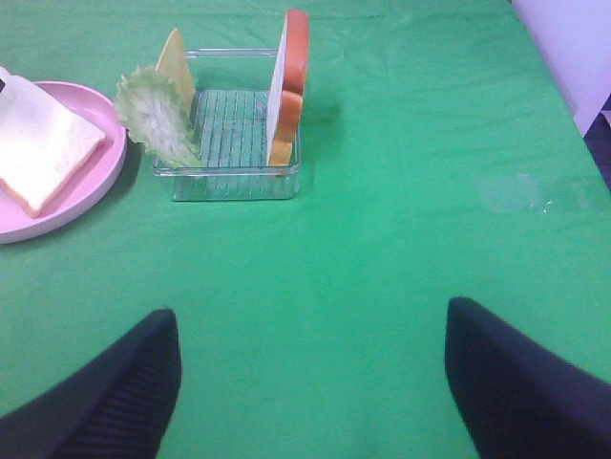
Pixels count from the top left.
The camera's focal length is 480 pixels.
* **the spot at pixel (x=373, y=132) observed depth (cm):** 51.9
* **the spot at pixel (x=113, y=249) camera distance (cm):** 41.6
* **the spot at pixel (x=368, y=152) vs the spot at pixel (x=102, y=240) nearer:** spot at pixel (x=102, y=240)
